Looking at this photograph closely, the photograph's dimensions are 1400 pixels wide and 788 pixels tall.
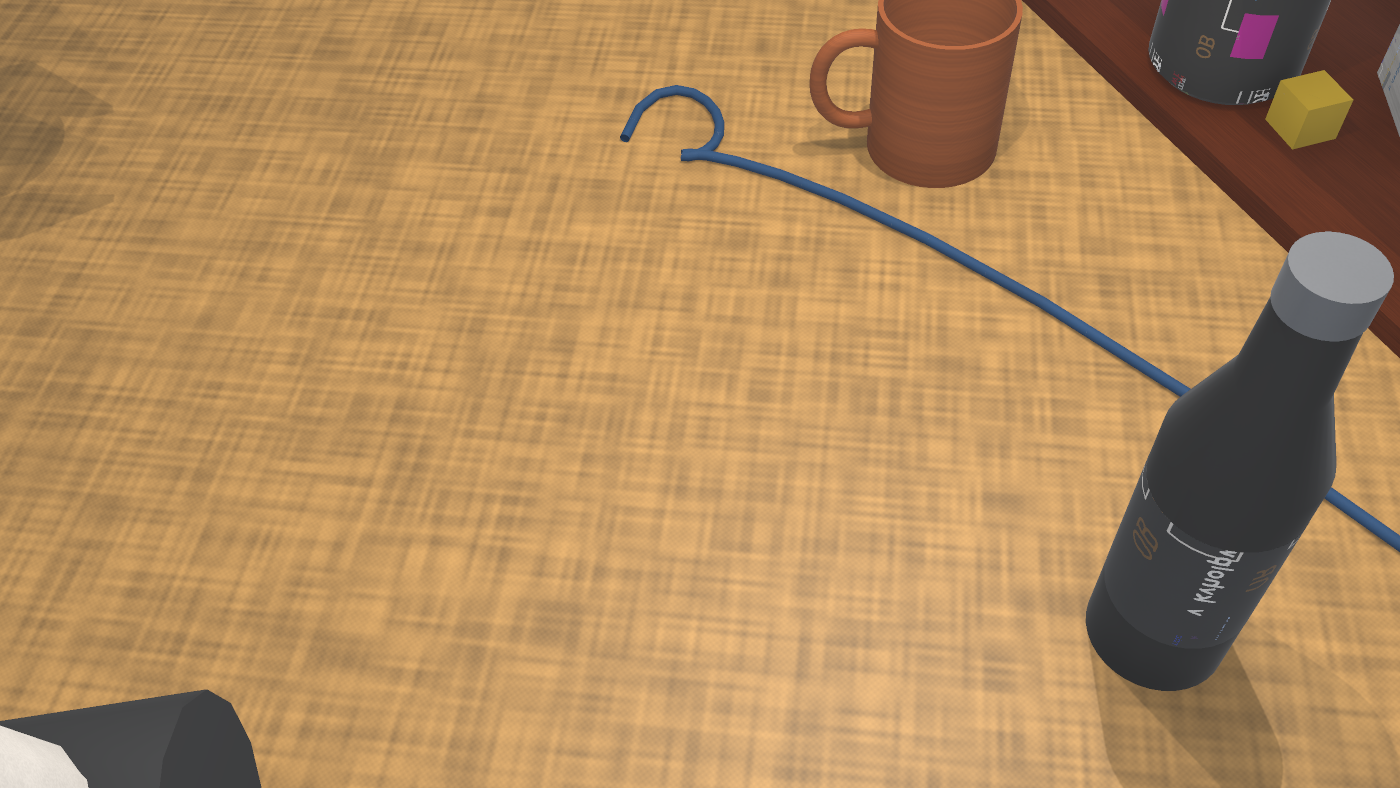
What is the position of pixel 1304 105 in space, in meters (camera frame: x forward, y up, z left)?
(0.708, 0.162, -0.339)

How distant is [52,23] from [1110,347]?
29.16 inches

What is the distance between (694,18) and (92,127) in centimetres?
39.7

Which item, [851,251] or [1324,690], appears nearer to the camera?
[1324,690]

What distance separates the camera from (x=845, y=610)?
573 mm

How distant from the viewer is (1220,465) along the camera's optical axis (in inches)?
16.99

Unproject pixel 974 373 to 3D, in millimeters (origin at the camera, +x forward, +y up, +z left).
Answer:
(655, 11, -142)

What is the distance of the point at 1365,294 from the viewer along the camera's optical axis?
37.2cm

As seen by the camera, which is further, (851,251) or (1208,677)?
(851,251)

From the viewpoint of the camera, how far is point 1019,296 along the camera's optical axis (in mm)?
685

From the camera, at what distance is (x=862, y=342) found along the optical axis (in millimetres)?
671

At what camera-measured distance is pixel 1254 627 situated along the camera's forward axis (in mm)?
559

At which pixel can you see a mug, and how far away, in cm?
[930, 86], 68.6 cm

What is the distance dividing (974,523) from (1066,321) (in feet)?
0.45

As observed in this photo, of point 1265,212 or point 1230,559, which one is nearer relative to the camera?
point 1230,559

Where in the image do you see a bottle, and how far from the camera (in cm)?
(1236, 474), 42.9 cm

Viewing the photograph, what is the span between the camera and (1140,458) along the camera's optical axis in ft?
2.03

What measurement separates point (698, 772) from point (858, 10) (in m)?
0.54

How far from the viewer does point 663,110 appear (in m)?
0.80
